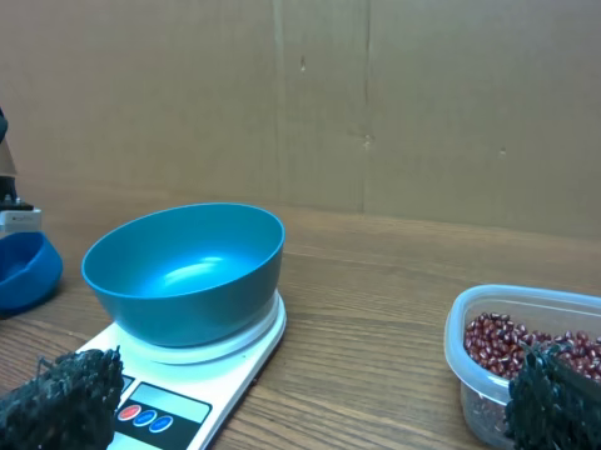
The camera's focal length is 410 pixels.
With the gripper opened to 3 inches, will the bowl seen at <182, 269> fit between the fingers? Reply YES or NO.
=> NO
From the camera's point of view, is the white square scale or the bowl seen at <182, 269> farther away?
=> the bowl
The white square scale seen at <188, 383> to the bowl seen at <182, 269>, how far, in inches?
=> 5.5 inches
